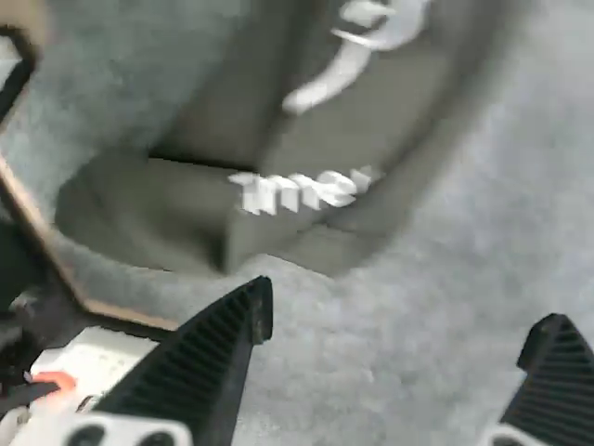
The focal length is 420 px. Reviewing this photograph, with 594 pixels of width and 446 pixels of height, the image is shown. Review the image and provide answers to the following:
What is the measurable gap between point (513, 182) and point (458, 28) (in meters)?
0.07

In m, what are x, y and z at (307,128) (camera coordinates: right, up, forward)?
(0.001, 0.042, 0.187)

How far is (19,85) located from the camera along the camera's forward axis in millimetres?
184

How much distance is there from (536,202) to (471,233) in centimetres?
3.2

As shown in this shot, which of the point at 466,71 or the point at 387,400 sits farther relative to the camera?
the point at 387,400

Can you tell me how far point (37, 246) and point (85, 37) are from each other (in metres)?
0.12

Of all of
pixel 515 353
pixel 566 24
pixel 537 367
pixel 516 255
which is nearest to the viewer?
pixel 537 367

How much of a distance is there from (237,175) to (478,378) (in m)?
0.19

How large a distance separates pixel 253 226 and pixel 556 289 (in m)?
0.16

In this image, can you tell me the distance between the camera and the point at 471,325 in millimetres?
238

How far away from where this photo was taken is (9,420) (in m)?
0.24

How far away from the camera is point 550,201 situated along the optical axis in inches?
7.83

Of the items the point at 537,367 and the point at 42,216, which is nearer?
the point at 537,367

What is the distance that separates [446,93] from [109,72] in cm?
14.4

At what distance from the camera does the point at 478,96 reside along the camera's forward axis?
0.18 meters

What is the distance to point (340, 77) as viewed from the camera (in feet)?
0.58

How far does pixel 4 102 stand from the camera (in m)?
0.18

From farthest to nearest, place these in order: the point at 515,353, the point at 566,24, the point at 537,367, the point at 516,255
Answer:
the point at 515,353 > the point at 516,255 > the point at 566,24 > the point at 537,367

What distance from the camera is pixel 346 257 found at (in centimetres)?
22.0

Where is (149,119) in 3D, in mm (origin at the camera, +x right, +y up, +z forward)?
(-70, 47, 189)

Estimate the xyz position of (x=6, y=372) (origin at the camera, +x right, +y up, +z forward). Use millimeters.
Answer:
(-176, -87, 244)

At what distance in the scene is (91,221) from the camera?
21.5cm

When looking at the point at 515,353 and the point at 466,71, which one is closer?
the point at 466,71
